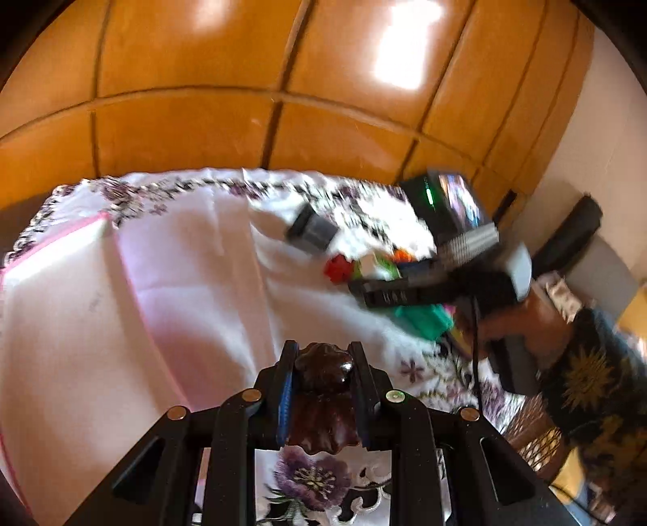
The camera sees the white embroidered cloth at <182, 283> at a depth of 22cm.
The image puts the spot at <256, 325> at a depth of 21cm.
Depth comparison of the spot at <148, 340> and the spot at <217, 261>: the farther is the spot at <217, 261>.
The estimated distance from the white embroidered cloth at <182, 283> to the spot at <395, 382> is 23cm.
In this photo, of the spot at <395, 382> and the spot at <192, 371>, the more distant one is the spot at <395, 382>.
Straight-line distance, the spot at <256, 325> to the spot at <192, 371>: 7cm.
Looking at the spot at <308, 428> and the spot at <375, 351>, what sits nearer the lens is the spot at <308, 428>.
